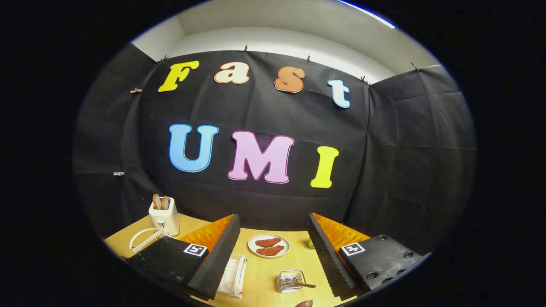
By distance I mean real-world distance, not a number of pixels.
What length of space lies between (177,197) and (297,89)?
1070 millimetres

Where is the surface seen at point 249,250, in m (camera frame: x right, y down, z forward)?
(-0.121, 0.470, 0.490)

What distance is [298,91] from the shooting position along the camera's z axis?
761mm

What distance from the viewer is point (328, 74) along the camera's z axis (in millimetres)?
798

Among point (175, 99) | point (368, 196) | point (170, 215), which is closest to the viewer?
point (170, 215)

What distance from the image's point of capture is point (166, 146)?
25.17 inches

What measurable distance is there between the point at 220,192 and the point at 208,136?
0.360m

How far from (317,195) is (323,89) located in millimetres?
794

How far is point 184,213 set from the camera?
26.93 inches

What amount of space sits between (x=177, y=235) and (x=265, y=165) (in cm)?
64.6

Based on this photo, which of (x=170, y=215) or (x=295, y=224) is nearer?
(x=170, y=215)

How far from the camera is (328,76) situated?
0.799m

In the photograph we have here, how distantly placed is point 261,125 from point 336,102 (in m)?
0.548

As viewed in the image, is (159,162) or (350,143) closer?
(159,162)

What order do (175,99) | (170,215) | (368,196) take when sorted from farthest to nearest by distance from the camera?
(368,196) > (175,99) > (170,215)

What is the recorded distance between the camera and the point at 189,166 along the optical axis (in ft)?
2.212

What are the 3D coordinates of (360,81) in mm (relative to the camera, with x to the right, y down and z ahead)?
(719, -766, 853)

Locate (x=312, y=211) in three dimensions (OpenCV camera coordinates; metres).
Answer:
(0.224, 0.383, 0.811)

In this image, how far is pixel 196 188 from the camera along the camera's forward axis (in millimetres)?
691

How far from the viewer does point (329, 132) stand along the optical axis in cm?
80.9

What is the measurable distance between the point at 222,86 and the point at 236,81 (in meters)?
0.086

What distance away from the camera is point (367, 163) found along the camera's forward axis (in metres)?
0.862
